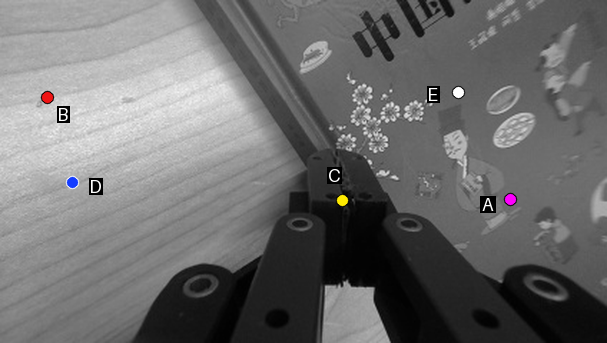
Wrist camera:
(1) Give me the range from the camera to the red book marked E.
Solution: about 10.3 centimeters
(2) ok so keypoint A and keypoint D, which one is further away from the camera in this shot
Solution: keypoint A
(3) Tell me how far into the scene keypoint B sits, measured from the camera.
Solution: about 7.8 centimeters
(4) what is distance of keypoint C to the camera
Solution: about 7.1 centimeters
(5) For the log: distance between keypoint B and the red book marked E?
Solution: about 12.0 centimeters
